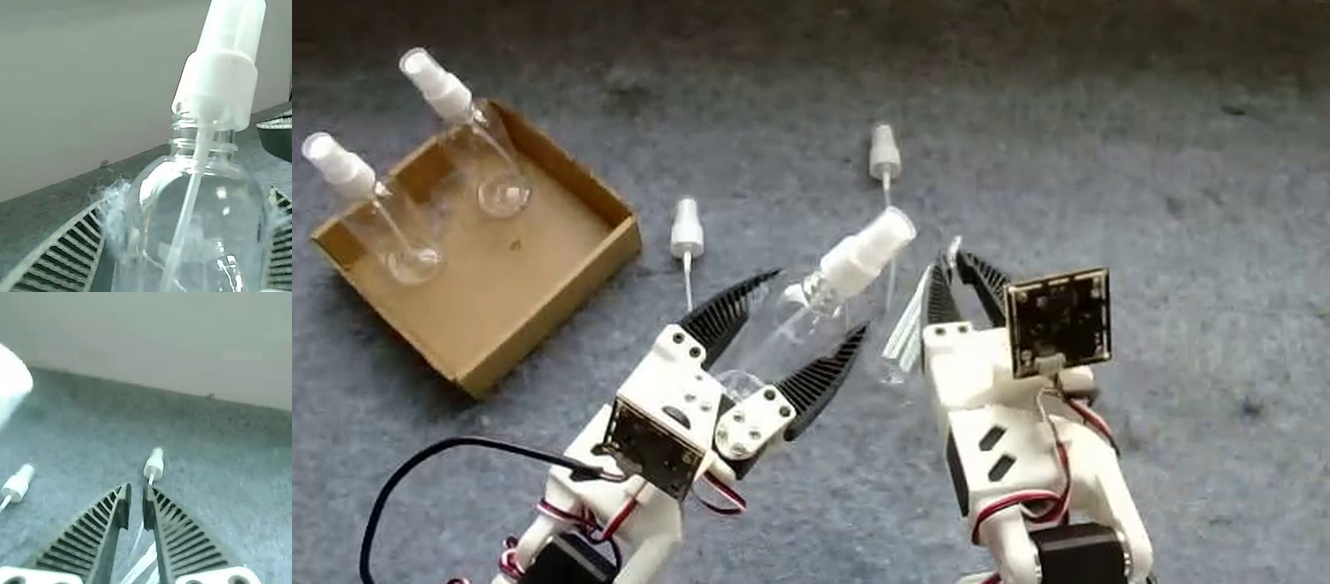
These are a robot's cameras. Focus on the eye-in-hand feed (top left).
extra camera distance the point at (x=33, y=18) compared to the point at (x=152, y=257): 12.9 inches.
distant one of the point at (x=43, y=202), the point at (x=270, y=272): The point at (x=43, y=202).
line length the pale wall seen at (x=31, y=87) to the held bottle seen at (x=186, y=227): 15.5 inches.
camera-to-held bottle seen at (x=186, y=227) distance: 4.0 inches.
nearer item, the point at (x=166, y=283) vs the pale wall seen at (x=31, y=87): The point at (x=166, y=283).
viewer distance to the point at (x=219, y=81): 4.1 inches.
d(the point at (x=166, y=283), the point at (x=270, y=272)): 1.1 inches.
